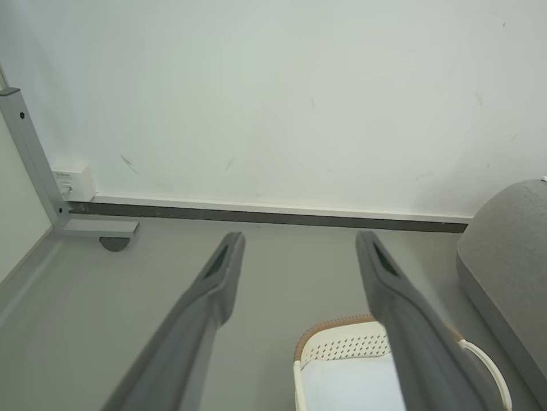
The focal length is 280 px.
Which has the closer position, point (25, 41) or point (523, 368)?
point (523, 368)

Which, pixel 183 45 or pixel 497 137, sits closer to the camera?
pixel 183 45

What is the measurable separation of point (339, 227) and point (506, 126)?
1.775 ft

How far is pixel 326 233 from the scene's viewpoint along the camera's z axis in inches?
33.84

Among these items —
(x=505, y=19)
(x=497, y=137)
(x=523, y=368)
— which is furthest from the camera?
(x=497, y=137)

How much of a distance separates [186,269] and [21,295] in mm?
340

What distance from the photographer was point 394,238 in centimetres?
87.0

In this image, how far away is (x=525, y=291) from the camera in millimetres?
474

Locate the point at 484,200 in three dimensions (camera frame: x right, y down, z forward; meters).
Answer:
(0.684, -0.017, 0.847)

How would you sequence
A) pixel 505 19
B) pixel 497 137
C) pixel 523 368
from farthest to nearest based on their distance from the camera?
1. pixel 497 137
2. pixel 505 19
3. pixel 523 368

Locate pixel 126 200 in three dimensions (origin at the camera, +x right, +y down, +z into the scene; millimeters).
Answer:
(-412, -14, 806)

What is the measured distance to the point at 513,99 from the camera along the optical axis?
67.2 cm

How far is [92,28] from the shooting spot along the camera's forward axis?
59.2cm

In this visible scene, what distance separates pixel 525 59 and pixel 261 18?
631 mm

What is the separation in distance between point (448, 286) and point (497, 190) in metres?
0.369

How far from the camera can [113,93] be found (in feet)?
2.181

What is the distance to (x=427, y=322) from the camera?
63 millimetres

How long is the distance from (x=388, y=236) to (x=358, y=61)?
522mm

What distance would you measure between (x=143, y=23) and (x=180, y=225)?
49.4 cm

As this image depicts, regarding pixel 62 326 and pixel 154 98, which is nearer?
pixel 62 326

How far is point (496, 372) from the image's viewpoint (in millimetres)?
359

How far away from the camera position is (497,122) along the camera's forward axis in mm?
706

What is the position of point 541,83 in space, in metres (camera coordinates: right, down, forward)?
(0.680, -0.313, 0.649)
